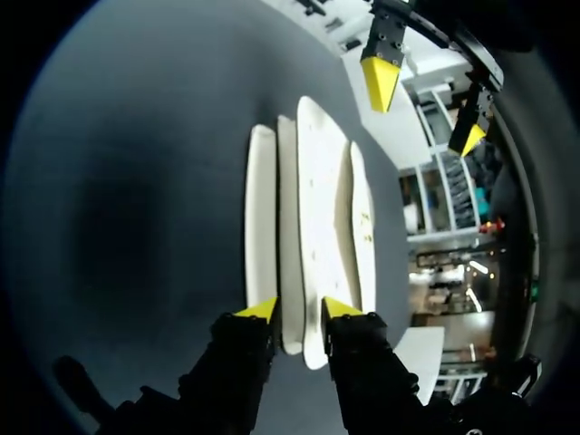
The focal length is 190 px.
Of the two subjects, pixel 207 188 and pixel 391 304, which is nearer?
pixel 207 188

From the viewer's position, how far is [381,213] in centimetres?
40.1

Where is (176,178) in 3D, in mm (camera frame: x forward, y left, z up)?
(109, 84, 32)

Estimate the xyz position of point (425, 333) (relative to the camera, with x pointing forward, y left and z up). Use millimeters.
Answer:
(458, -414, -356)

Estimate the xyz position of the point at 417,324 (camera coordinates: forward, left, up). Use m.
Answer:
(3.223, -2.580, -2.191)

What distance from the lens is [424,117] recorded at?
2235 mm

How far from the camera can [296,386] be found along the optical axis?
153mm

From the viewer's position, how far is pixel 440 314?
2.868m

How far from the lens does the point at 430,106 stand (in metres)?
2.354

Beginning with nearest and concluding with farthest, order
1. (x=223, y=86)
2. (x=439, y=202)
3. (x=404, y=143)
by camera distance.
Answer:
(x=223, y=86)
(x=404, y=143)
(x=439, y=202)

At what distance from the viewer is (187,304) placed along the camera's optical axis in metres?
0.102

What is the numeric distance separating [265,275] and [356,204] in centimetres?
10.0

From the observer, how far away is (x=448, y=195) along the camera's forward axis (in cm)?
188.6

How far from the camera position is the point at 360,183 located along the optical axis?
0.184 meters

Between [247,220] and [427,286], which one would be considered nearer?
[247,220]

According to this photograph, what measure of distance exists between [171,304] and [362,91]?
580 mm

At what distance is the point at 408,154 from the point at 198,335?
671 millimetres

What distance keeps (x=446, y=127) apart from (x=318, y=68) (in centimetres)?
316.7

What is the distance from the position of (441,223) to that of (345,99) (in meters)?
2.722

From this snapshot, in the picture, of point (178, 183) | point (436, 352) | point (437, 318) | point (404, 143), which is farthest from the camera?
point (437, 318)

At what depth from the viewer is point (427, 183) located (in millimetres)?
2475

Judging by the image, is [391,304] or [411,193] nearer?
[391,304]

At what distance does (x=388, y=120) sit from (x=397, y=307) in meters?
0.488
